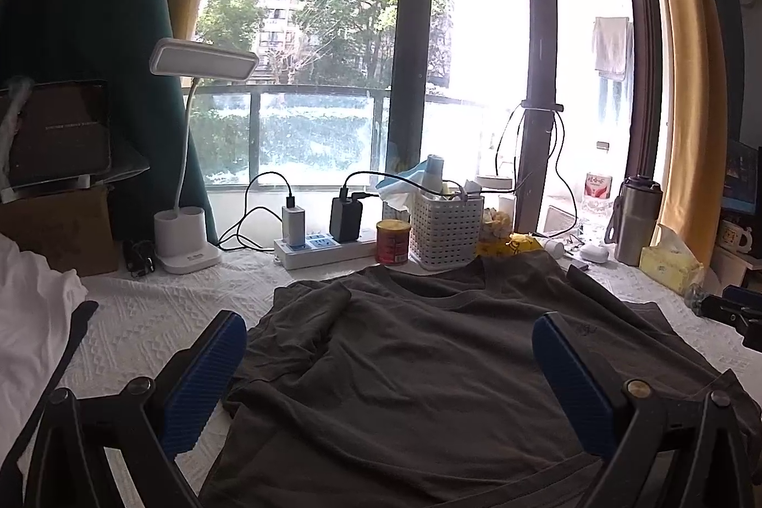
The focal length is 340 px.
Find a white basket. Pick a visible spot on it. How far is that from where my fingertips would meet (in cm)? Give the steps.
Where the fingertips would meet: at (389, 305), depth ≈ 13.1 cm
White basket: at (443, 225), depth ≈ 51.4 cm
Forward = object depth − fingertip depth = 51.4 − 13.1 = 38.3 cm
Right of the fingertips ≈ 8.3 cm
Down from the fingertips ≈ -2.3 cm
Distance = √(forward² + right² + down²) = √(38.3² + 8.3² + (-2.3)²) = 39.3 cm
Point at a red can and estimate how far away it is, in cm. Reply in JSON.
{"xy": [391, 242], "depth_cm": 53.5}
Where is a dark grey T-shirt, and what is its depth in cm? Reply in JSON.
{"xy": [400, 428], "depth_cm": 22.8}
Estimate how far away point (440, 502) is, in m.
0.159
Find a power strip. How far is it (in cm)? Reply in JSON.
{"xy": [318, 249], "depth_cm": 51.8}
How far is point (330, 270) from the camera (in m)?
0.509
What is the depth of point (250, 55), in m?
0.382
